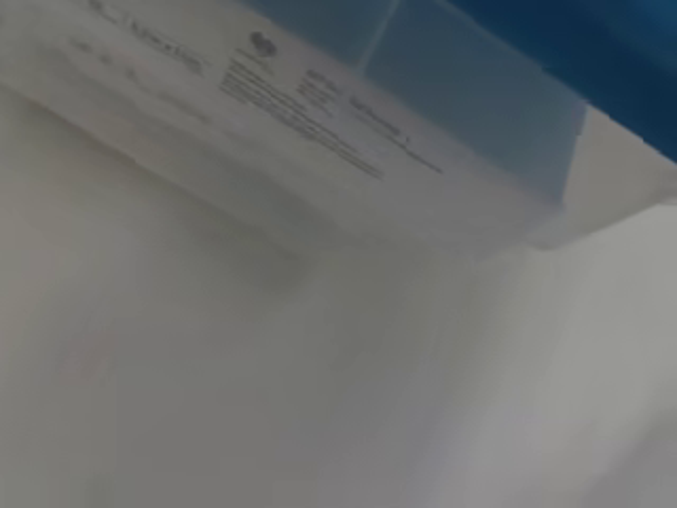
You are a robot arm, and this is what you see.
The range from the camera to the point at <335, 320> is 321 millimetres.
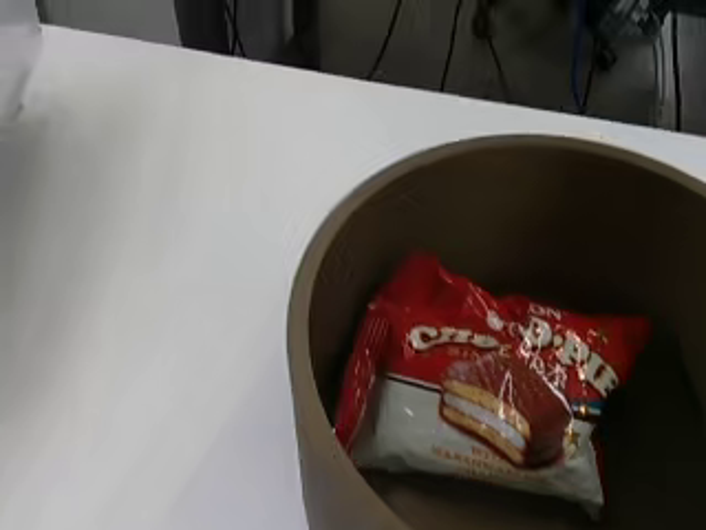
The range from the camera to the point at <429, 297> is 290 millimetres.
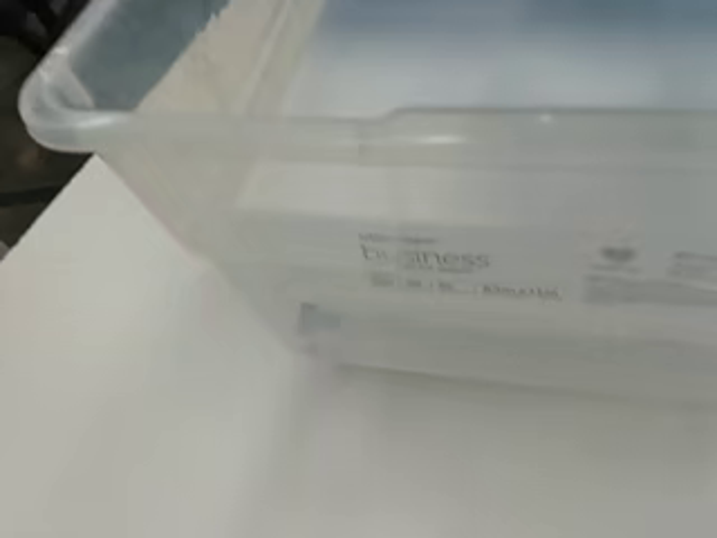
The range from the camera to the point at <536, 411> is 321 millimetres.
